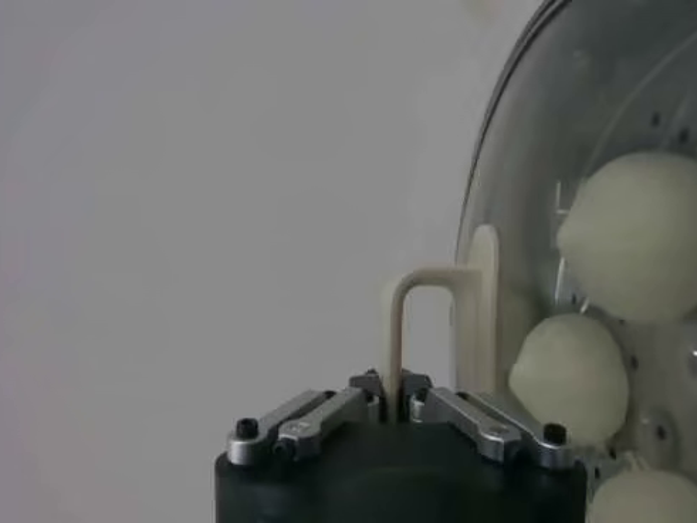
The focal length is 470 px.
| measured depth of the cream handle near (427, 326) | 52.4 cm |
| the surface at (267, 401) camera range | 51.3 cm |
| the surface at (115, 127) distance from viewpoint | 50.2 cm |
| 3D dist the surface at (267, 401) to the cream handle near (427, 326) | 19.5 cm |
